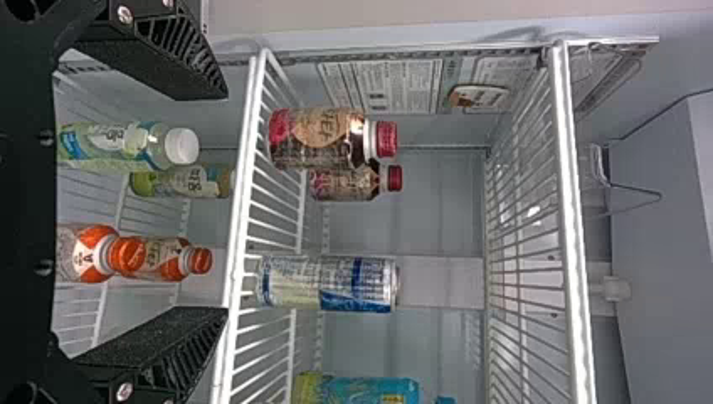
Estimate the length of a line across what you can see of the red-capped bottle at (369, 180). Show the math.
Actual size ≈ 12.6 cm
Edge pixels: (312, 190), (401, 175)
Apparent size = √((401 - 312)² + (190 - 175)²) = 90 px
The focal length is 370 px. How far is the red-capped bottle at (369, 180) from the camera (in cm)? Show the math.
Distance = focal length × actual size / apparent size = 370 × 12.6 / 90 = 51.8 cm
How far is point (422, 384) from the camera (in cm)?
60.3
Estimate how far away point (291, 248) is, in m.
0.47
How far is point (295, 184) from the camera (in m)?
0.49
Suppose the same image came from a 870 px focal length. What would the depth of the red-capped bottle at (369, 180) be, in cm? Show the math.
Distance = focal length × actual size / apparent size = 870 × 12.6 / 90 = 121.8 cm
